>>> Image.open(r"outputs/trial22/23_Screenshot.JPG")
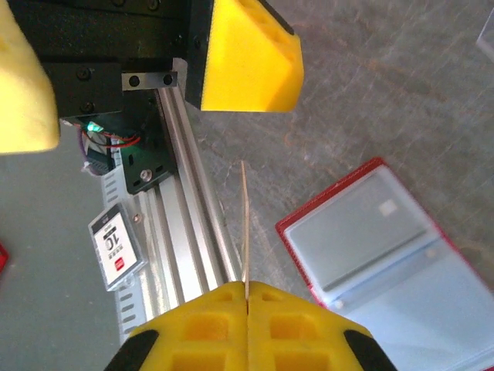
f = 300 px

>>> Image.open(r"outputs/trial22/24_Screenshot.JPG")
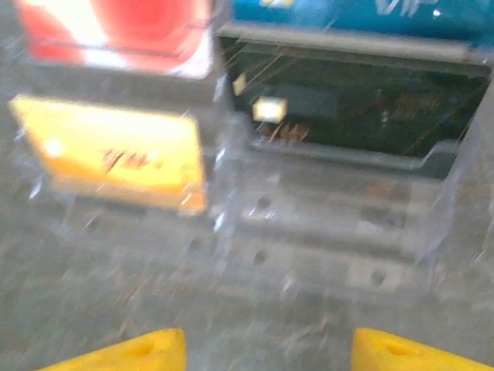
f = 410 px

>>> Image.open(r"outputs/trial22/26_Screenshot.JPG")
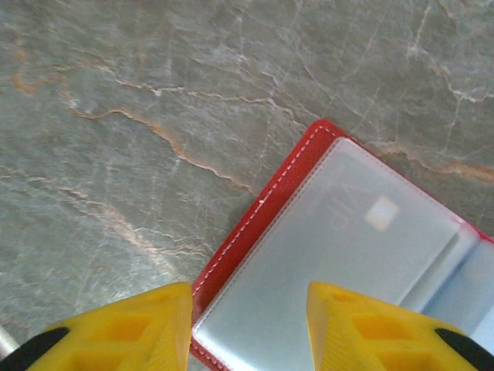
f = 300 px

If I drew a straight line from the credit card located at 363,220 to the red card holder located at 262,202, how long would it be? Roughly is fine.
4 cm.
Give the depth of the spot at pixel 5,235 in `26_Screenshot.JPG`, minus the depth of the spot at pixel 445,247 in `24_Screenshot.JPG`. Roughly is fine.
-7 cm.
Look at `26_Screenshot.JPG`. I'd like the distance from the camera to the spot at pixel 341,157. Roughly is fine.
11 cm.
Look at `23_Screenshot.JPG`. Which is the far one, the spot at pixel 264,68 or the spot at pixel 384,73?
The spot at pixel 384,73.
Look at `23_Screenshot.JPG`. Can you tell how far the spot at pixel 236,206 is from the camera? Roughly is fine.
29 cm.
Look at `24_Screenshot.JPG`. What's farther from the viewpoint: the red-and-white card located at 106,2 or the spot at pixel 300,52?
The red-and-white card located at 106,2.
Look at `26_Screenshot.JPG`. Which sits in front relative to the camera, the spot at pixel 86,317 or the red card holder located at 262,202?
The spot at pixel 86,317.
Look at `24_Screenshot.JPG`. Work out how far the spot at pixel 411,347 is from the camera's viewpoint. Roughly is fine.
8 cm.
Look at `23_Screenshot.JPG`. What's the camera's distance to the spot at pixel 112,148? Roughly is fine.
39 cm.
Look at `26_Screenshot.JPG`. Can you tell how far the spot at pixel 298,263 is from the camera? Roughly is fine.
11 cm.
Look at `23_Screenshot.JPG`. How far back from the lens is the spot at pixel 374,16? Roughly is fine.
28 cm.
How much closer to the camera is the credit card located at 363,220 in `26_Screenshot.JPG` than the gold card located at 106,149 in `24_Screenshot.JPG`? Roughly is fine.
8 cm.
